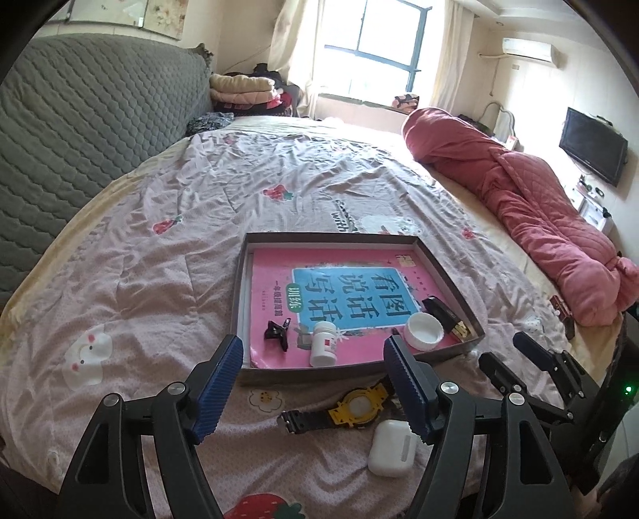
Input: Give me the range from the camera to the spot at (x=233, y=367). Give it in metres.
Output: 0.102 m
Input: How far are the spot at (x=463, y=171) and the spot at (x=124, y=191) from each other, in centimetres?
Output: 123.3 cm
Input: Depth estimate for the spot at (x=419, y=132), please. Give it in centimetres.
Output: 91.2 cm
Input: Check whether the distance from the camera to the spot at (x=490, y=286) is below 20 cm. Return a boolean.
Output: False
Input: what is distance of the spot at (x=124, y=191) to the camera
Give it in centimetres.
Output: 47.4 cm
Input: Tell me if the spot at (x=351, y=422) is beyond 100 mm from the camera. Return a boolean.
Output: True
